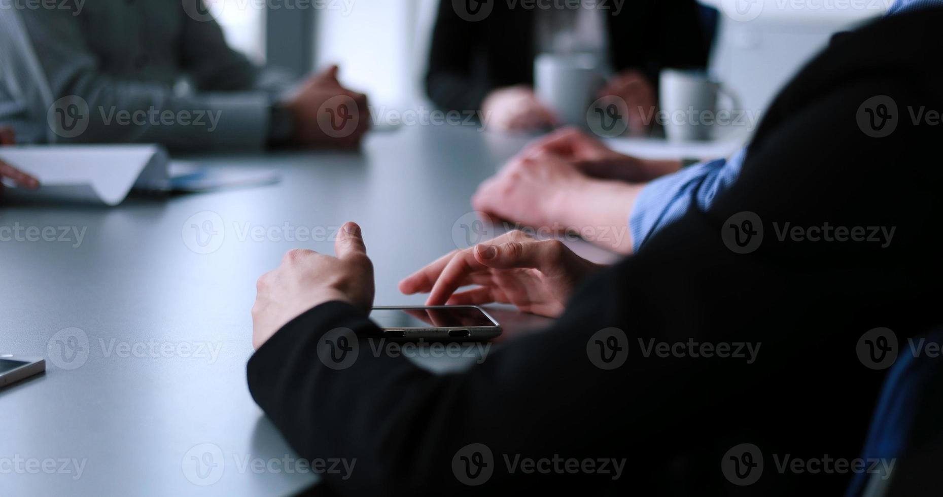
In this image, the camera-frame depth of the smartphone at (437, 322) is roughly 0.992 meters.
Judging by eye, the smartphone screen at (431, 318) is 1.003 meters from the camera.
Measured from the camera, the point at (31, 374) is 0.872 meters away.
